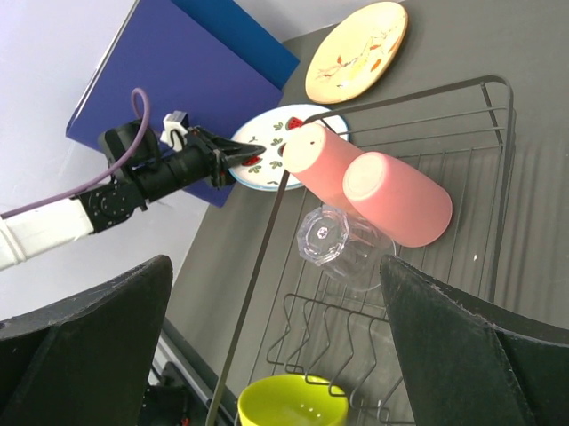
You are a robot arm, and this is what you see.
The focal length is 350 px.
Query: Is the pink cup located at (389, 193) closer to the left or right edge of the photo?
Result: right
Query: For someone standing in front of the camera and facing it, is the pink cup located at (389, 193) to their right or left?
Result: left
